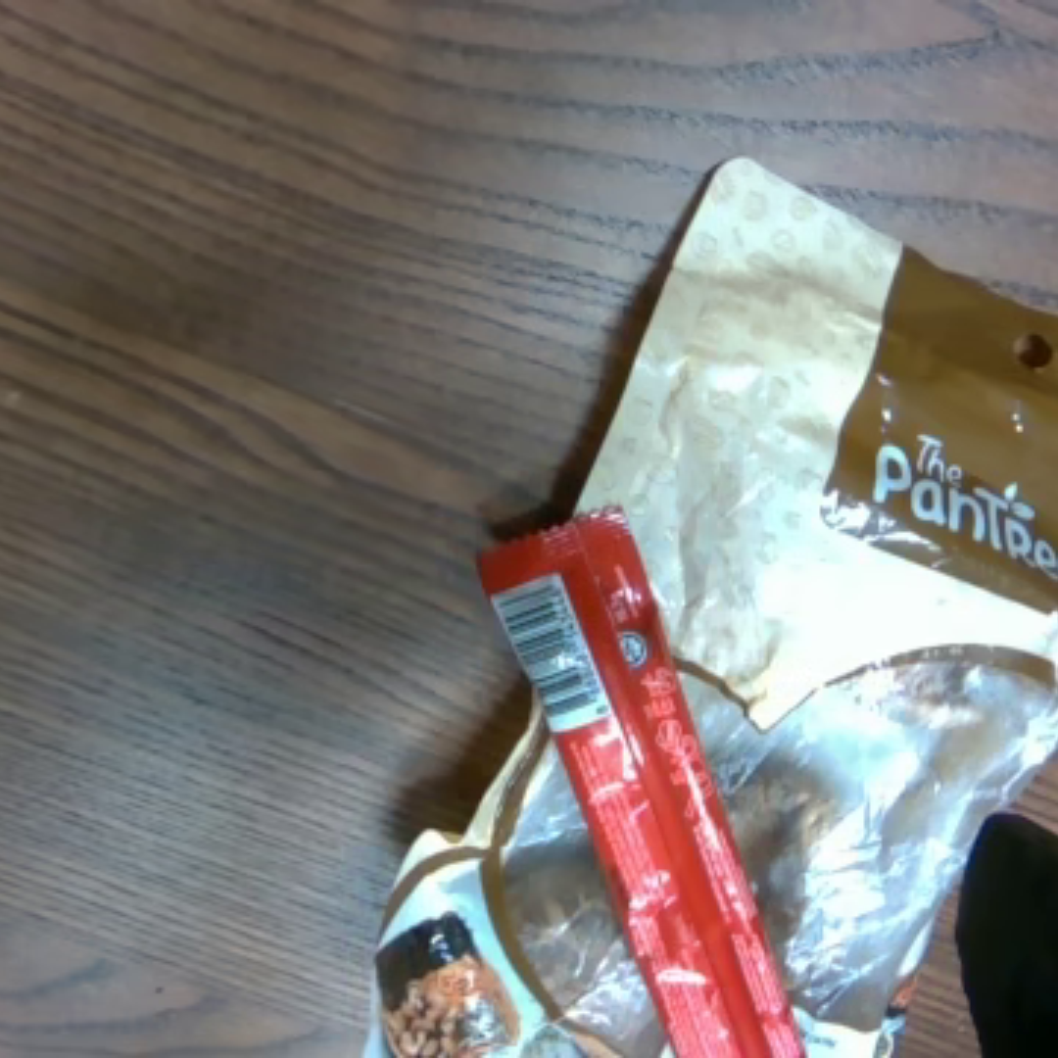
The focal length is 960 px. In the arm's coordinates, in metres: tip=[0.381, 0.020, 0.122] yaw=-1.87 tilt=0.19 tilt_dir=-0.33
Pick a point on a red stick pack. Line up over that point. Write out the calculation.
Red stick pack: at (568, 589)
Where the gripper would land: (433, 534)
Gap right in the picture ≈ 0.028 m
Gap up in the picture ≈ -0.006 m
Picture right, in the arm's axes = (cos(yaw), sin(yaw)) = (cos(-1.87), sin(-1.87)) = (-0.295, -0.956)
Picture up, in the arm's axes = (-sin(yaw), cos(yaw)) = (0.956, -0.295)
Move = gap right × picture right + gap up × picture up = 0.028 × (-0.295, -0.956) + (-0.006) × (0.956, -0.295) = (-0.014, -0.025) m
New position = tip + move = (0.381, 0.020) + (-0.014, -0.025) = (0.367, -0.005) m
Length of the move = √((-0.014)² + (-0.025)²) = 0.029 m
Lined up before the move (within 0.02 m)? 0.029 ≥ 0.02, so no
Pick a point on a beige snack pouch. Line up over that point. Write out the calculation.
Beige snack pouch: at (959, 512)
Where the gripper would land: (433, 534)
Gap right in the picture ≈ 0.106 m
Gap up in the picture ≈ 0.012 m
Picture right, in the arm's axes = (cos(yaw), sin(yaw)) = (cos(-1.87), sin(-1.87)) = (-0.295, -0.956)
Picture up, in the arm's axes = (-sin(yaw), cos(yaw)) = (0.956, -0.295)
Move = gap right × picture right + gap up × picture up = 0.106 × (-0.295, -0.956) + 0.012 × (0.956, -0.295) = (-0.020, -0.105) m
New position = tip + move = (0.381, 0.020) + (-0.020, -0.105) = (0.361, -0.085) m
Length of the move = √((-0.020)² + (-0.105)²) = 0.107 m
Lined up before the move (within 0.02 m)? 0.107 ≥ 0.02, so no
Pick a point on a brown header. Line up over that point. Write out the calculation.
Brown header: at (1000, 430)
Where the gripper would land: (433, 534)
Gap right in the picture ≈ 0.116 m
Gap up in the picture ≈ 0.028 m
Picture right, in the arm's axes = (cos(yaw), sin(yaw)) = (cos(-1.87), sin(-1.87)) = (-0.295, -0.956)
Picture up, in the arm's axes = (-sin(yaw), cos(yaw)) = (0.956, -0.295)
Move = gap right × picture right + gap up × picture up = 0.116 × (-0.295, -0.956) + 0.028 × (0.956, -0.295) = (-0.007, -0.119) m
New position = tip + move = (0.381, 0.020) + (-0.007, -0.119) = (0.374, -0.099) m
Length of the move = √((-0.007)² + (-0.119)²) = 0.119 m
Lined up before the move (within 0.02 m)? 0.119 ≥ 0.02, so no
